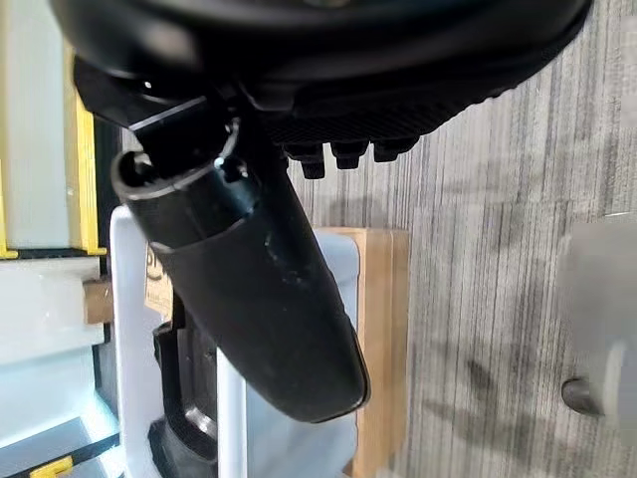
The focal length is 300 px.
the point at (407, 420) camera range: 70.7 cm.
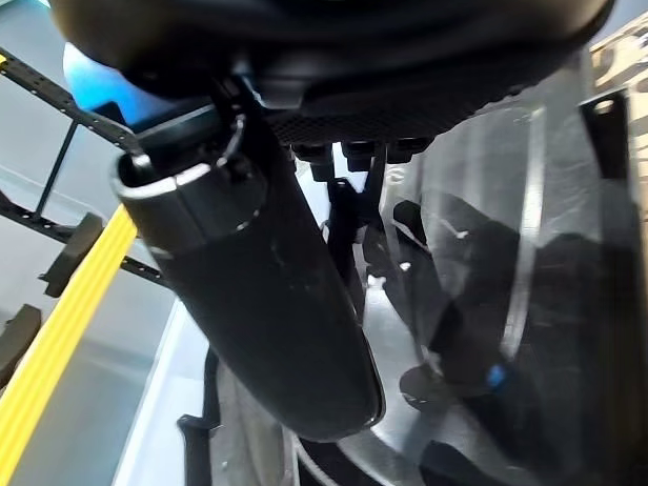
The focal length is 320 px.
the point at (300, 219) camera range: 6.3 cm.
